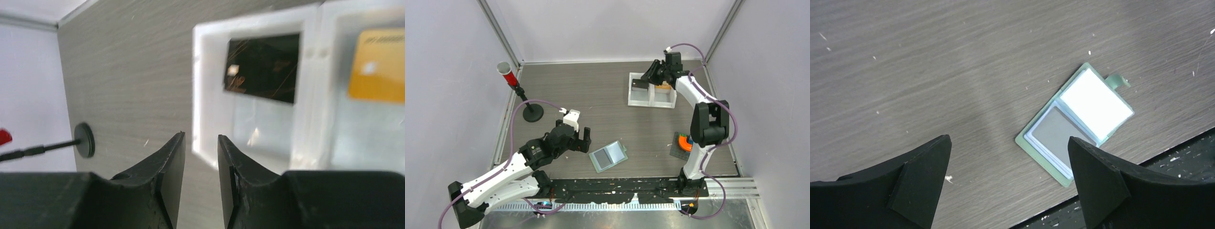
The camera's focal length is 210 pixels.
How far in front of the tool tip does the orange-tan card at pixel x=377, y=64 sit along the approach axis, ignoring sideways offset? 2.0 inches
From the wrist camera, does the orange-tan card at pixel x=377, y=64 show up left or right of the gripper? Right
